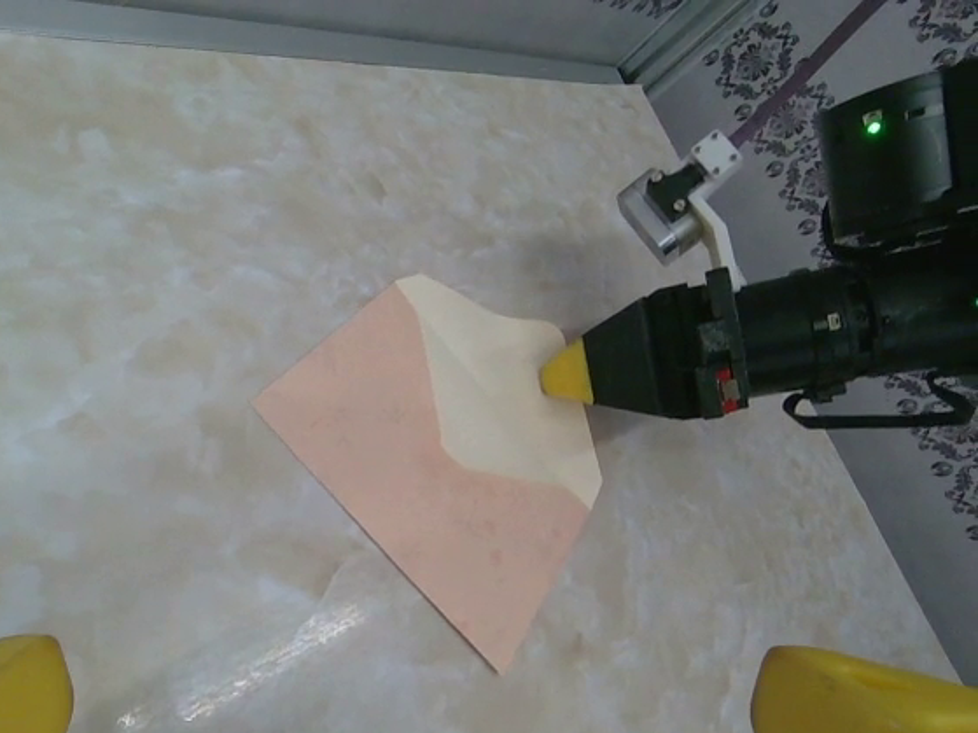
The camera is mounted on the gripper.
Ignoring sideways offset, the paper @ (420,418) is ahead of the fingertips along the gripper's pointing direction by 23.0 cm.
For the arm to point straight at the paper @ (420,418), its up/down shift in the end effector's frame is 7.1 cm down.
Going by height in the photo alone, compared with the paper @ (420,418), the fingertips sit lower.
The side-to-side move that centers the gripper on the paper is 0.4 cm to the right.
